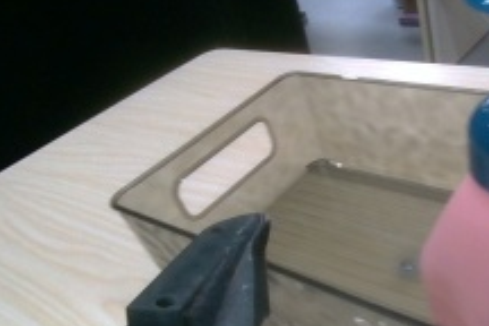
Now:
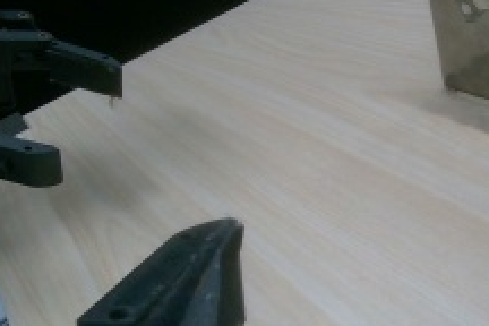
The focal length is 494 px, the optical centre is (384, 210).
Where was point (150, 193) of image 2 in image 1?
out of view
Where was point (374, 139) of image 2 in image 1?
out of view
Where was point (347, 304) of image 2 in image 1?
out of view
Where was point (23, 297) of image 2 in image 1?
out of view
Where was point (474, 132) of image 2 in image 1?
out of view
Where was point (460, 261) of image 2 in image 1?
out of view
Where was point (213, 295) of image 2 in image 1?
on the gripper
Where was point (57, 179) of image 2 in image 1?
out of view
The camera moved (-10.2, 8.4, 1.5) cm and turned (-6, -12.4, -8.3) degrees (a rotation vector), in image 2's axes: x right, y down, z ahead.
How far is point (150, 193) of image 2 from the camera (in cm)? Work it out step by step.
Same point in image 1: out of view, so can't triangulate
Estimated depth ~ 30.8 cm
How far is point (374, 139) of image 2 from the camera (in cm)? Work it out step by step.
Same point in image 1: out of view, so can't triangulate
Estimated depth ~ 29.6 cm
